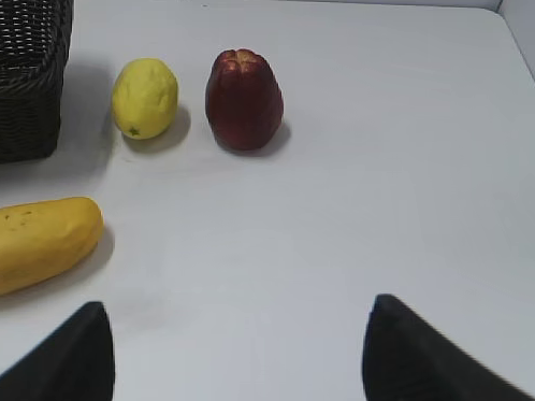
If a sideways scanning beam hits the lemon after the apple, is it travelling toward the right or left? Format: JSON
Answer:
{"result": "left"}
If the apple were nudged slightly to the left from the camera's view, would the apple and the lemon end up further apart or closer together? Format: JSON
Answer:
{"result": "closer together"}
